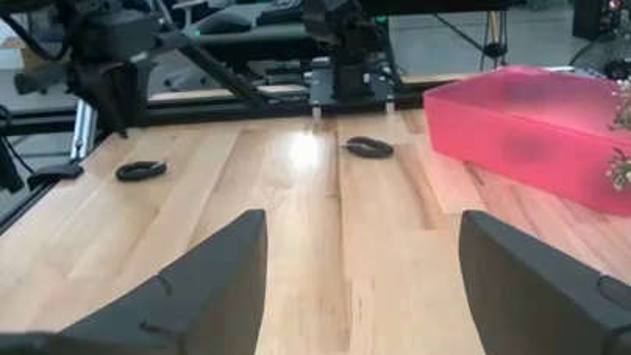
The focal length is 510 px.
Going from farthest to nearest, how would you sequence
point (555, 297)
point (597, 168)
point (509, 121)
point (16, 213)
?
1. point (16, 213)
2. point (509, 121)
3. point (597, 168)
4. point (555, 297)

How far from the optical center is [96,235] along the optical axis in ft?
1.58

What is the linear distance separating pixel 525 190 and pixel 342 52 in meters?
0.35

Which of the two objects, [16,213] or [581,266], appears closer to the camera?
[581,266]

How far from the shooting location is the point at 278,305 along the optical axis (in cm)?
37.1

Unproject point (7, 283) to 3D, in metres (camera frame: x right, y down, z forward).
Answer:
(-0.254, 0.087, 0.423)

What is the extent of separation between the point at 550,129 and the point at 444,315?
0.710ft

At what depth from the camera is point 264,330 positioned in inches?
13.74

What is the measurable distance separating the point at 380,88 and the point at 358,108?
52 mm

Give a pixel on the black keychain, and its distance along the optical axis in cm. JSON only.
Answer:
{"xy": [139, 168], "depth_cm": 60.3}

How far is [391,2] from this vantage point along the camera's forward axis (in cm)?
100.9

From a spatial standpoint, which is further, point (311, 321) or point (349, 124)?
point (349, 124)

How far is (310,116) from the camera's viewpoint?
2.452 feet

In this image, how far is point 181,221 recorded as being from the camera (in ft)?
1.62

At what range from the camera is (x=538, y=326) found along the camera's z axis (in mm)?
77

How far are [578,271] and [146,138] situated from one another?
0.70 meters

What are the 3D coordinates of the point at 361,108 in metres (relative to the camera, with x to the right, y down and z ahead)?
(0.068, -0.102, 0.743)

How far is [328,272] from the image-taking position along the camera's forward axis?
40.3cm
